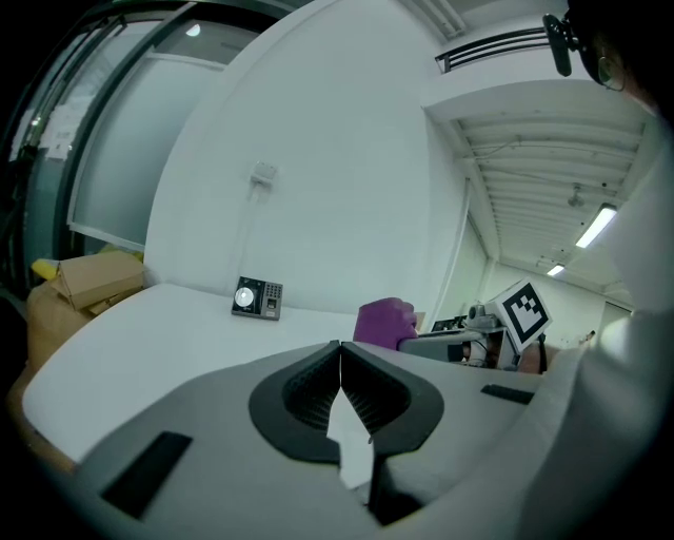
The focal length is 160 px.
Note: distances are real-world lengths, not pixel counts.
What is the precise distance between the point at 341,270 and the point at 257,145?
2.362ft

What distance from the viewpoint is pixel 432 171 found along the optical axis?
3.729ft

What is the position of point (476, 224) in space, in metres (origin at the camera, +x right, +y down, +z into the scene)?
(2.693, -0.879, 2.480)

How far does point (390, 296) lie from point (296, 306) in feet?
2.357

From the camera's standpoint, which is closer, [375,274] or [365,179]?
[365,179]

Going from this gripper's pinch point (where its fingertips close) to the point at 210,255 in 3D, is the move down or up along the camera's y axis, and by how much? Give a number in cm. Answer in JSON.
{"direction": "up", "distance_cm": 10.6}

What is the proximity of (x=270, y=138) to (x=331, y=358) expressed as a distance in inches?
31.38

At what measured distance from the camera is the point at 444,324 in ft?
8.889

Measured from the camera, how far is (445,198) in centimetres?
135.2

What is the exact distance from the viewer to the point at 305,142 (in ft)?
1.987

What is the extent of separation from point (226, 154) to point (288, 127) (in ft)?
0.950

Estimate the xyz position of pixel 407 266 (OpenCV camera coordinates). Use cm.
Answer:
(53.7, -2.1, 119.6)

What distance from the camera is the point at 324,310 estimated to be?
0.874m

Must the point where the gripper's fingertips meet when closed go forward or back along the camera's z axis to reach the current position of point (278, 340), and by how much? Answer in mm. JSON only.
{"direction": "forward", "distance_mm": 314}

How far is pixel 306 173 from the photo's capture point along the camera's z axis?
0.649 m

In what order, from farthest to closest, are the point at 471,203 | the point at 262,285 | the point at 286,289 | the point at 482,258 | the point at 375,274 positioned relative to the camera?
the point at 482,258, the point at 471,203, the point at 375,274, the point at 286,289, the point at 262,285

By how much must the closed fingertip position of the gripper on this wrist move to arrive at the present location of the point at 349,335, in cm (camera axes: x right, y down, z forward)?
(3.2, 20.7, 47.9)

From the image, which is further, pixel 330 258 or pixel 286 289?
pixel 330 258

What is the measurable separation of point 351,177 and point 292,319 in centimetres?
73.8

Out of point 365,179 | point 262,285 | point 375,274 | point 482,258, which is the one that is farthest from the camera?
point 482,258

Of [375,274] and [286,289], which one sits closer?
[286,289]

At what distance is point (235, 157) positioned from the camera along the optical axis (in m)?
0.484

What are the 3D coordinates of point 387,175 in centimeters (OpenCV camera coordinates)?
(30.0, -58.2, 88.6)

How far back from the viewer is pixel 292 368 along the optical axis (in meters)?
0.066

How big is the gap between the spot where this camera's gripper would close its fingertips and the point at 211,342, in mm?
394

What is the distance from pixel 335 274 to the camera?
85.6 centimetres

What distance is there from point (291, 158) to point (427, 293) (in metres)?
1.629
